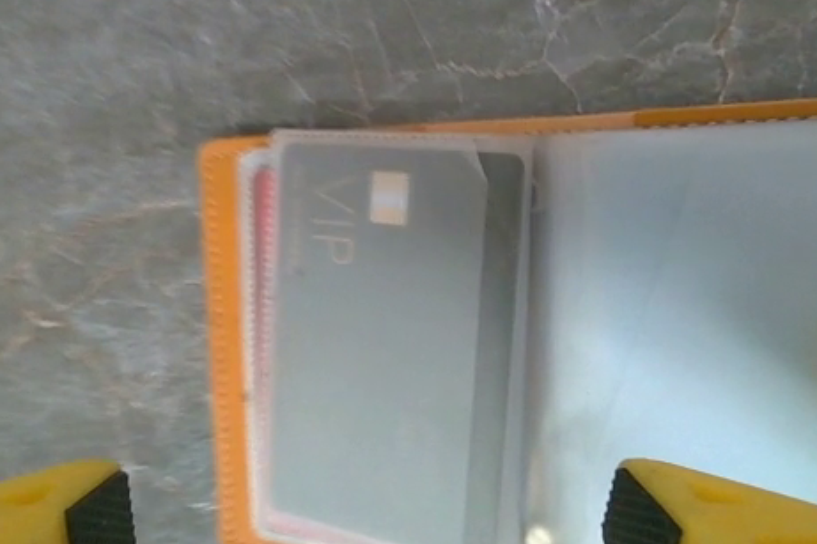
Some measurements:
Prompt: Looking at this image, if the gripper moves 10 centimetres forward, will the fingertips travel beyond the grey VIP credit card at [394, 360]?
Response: Yes

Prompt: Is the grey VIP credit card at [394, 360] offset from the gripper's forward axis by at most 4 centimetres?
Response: Yes

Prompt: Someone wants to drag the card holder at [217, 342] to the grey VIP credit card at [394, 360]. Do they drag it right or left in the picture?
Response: Right

